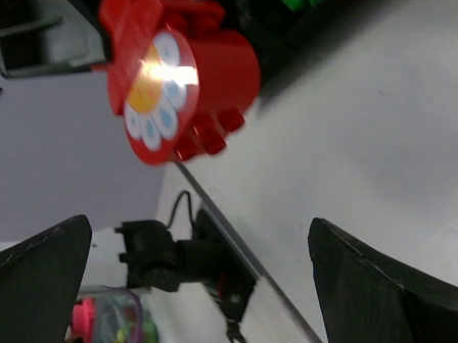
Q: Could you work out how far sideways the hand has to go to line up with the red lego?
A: 0.006 m left.
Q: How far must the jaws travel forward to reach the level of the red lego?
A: 0.044 m.
